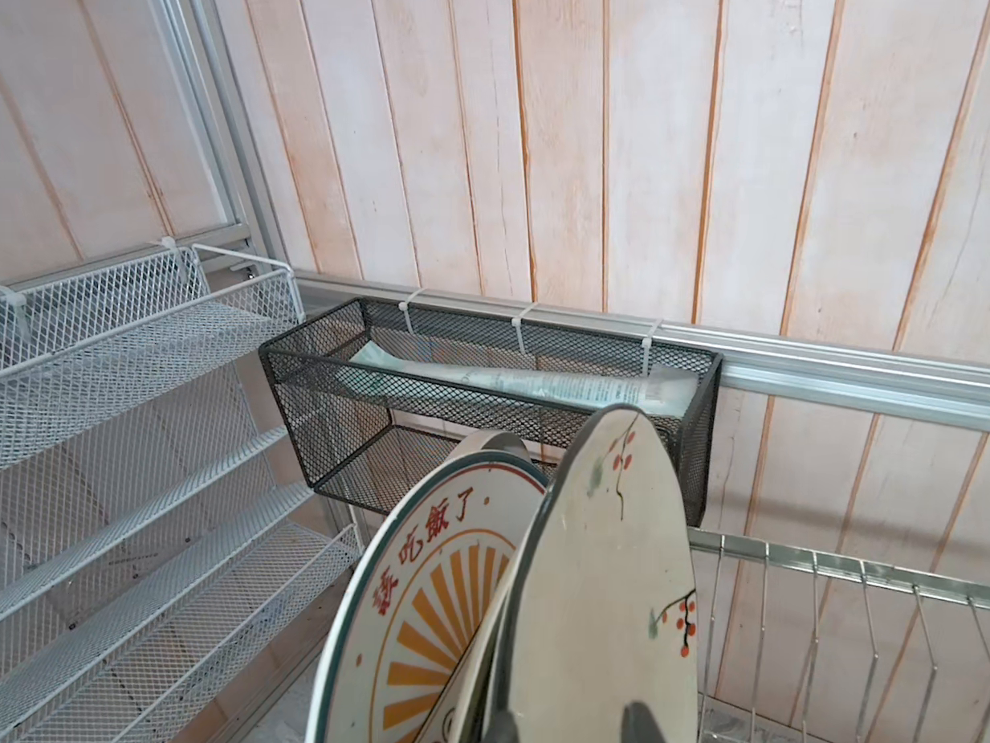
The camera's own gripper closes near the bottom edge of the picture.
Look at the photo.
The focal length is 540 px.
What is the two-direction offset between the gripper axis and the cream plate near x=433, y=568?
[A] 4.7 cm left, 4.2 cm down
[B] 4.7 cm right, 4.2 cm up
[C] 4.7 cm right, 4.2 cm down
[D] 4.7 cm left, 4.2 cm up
A
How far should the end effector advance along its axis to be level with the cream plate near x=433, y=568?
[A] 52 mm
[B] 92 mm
B
